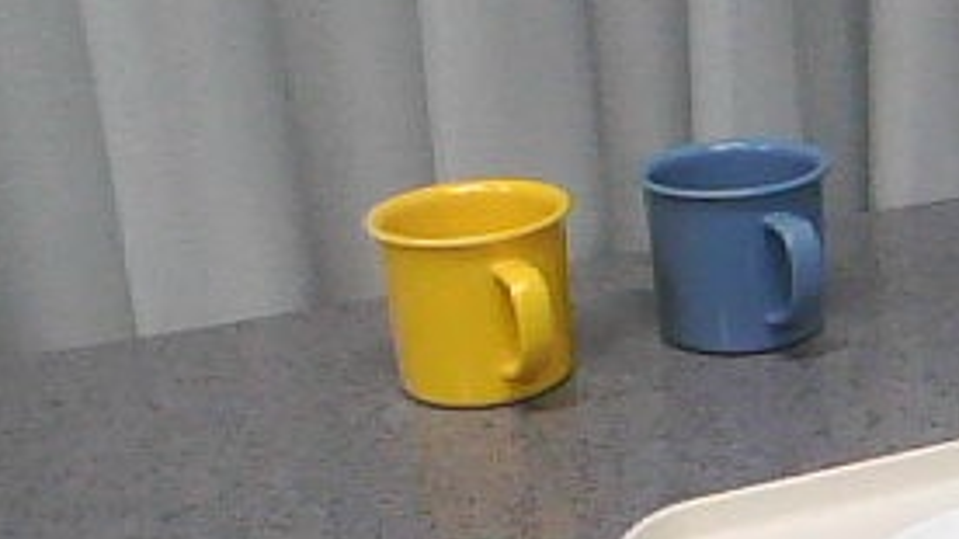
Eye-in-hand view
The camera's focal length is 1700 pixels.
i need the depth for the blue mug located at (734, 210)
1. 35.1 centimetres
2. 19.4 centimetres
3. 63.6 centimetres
3

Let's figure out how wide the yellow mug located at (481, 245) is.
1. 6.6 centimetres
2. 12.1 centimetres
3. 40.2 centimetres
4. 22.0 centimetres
1

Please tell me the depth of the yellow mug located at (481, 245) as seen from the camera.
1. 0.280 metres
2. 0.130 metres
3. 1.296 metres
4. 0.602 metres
4

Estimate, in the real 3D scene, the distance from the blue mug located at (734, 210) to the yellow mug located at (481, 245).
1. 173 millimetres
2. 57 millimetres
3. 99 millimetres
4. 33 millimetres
3

